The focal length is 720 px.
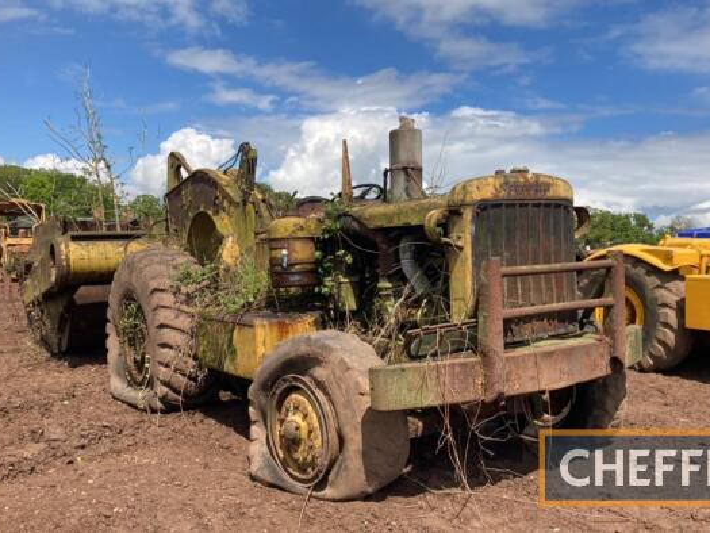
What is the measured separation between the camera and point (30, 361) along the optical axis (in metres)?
8.35

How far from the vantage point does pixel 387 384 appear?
3655mm

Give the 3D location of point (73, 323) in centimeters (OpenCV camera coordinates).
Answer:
(-319, 65, 826)

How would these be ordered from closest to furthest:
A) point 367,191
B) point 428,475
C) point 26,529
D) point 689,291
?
1. point 26,529
2. point 428,475
3. point 367,191
4. point 689,291

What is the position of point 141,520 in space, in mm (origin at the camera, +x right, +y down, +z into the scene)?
(-1106, 1314, 3769)

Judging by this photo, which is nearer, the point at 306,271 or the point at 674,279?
the point at 306,271

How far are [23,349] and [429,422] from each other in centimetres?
670

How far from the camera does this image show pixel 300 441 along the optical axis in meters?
4.11

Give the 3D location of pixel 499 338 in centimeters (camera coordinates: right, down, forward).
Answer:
(76, 38, 375)

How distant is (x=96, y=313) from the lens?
831 centimetres

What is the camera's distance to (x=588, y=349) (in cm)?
418

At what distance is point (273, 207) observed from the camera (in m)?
6.06

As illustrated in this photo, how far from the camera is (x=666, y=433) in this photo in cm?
540

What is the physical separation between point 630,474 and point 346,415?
6.59ft

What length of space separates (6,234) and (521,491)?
62.0 ft

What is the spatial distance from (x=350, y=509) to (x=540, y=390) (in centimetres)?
122

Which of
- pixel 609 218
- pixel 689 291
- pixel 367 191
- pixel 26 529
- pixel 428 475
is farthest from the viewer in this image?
pixel 609 218

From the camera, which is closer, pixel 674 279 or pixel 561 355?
pixel 561 355

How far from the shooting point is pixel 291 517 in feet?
12.5

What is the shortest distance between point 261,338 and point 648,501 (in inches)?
100

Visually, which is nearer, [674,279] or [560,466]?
[560,466]

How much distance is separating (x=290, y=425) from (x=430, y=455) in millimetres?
1156

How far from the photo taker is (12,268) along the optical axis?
33.1 feet
